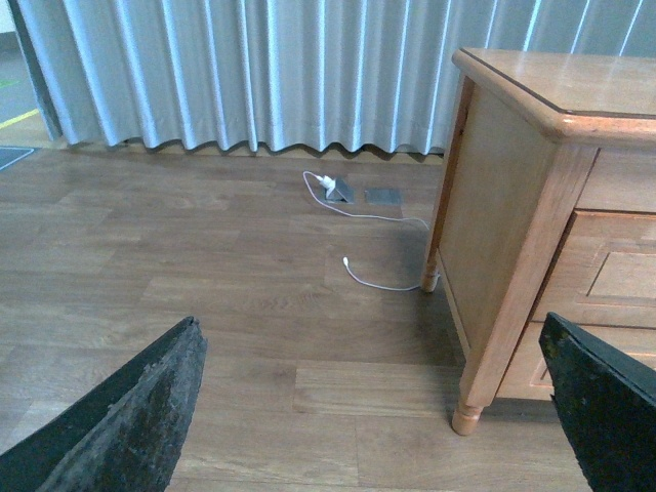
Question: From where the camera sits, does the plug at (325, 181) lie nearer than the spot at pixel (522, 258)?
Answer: Nope

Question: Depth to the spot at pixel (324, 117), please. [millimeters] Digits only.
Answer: 1613

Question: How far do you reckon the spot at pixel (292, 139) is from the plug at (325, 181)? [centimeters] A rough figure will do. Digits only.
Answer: 37

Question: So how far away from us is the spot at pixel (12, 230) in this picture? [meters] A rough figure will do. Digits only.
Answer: 1.15

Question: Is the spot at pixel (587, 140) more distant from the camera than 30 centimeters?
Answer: Yep

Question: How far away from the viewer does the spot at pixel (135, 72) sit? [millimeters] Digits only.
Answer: 1473

